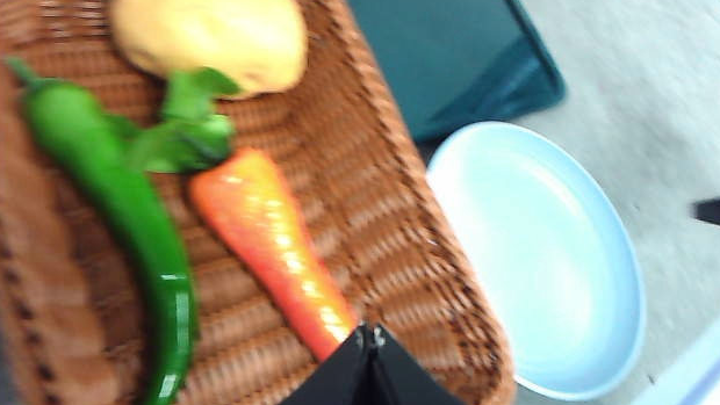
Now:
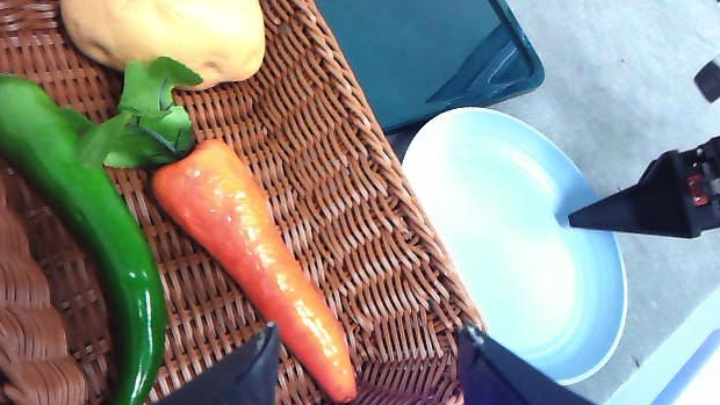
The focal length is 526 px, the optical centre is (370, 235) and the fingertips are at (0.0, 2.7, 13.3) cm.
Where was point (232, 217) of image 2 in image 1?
[265, 224]
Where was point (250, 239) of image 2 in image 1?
[281, 246]
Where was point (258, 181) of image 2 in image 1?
[288, 189]
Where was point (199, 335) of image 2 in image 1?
[226, 338]
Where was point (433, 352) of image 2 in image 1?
[454, 362]
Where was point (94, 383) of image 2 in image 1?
[125, 382]
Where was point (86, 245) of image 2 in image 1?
[124, 246]
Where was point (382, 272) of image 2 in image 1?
[406, 281]
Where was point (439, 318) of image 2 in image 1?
[460, 328]
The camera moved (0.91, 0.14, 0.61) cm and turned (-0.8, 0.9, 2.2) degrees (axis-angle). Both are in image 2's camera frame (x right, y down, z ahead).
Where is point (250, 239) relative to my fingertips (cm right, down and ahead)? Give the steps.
Same point in image 1: (281, 246)
Lens distortion: small
Without the rotation = (281, 246) rotated by (0.8, -0.9, -2.2) degrees = (273, 242)
Parallax in x = 273 - 250 = 23 px
Pixels from centre = 273 - 370 = -97 px
Depth = (focal length * move right - pixels from centre * move ahead) / parallax = (526 * 0.91 - (-97) * 0.61) / 23 = (478.66 - (-59.17)) / 23 = 537.83 / 23 = 23.4 cm
Right of the camera = (x - centre x) * depth / focal length = (250 - 370) * 23.4 / 526 = -5.3 cm
Down from the camera = (y - centre y) * depth / focal length = (239 - 235) * 23.4 / 526 = 0.2 cm
Offset = (right, down, depth) - fingertips = (-5.3, 0.2, 23.4) - (0.0, 2.7, 13.3) = (-5.3, -2.5, 10.1) cm
Between the fingers? no
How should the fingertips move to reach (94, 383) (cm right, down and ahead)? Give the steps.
Same point in image 1: (125, 382)
Lens distortion: small
Without the rotation = (125, 382) rotated by (0.8, -0.9, -2.2) degrees = (122, 385)
Parallax in x = 122 - 94 = 28 px
Pixels from centre = 122 - 370 = -248 px
Depth = (focal length * move right - pixels from centre * move ahead) / parallax = (526 * 0.91 - (-248) * 0.61) / 28 = (478.66 - (-151.28)) / 28 = 629.94 / 28 = 22.5 cm
Right of the camera = (x - centre x) * depth / focal length = (94 - 370) * 22.5 / 526 = -11.8 cm
Down from the camera = (y - centre y) * depth / focal length = (383 - 235) * 22.5 / 526 = 6.3 cm
Offset = (right, down, depth) - fingertips = (-11.8, 6.3, 22.5) - (0.0, 2.7, 13.3) = (-11.8, 3.6, 9.2) cm
Between the fingers? no
